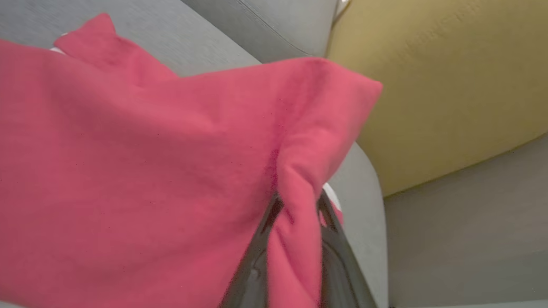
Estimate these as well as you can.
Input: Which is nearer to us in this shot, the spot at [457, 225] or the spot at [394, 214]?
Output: The spot at [457, 225]
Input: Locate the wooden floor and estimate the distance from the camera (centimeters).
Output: No wooden floor in view
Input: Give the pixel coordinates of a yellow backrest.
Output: [463, 68]
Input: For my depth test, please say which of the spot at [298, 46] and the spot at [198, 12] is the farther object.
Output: The spot at [298, 46]
